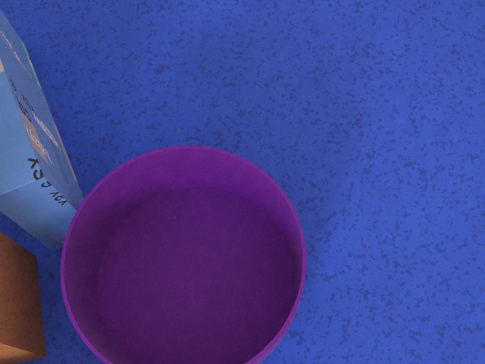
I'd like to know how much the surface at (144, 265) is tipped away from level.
approximately 0°
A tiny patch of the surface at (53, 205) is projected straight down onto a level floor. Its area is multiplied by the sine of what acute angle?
approximately 0°
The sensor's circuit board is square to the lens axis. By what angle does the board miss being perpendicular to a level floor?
approximately 70°
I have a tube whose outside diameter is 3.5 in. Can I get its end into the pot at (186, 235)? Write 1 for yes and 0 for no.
1
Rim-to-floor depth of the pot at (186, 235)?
approximately 2.5 in
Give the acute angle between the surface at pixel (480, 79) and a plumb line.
approximately 90°
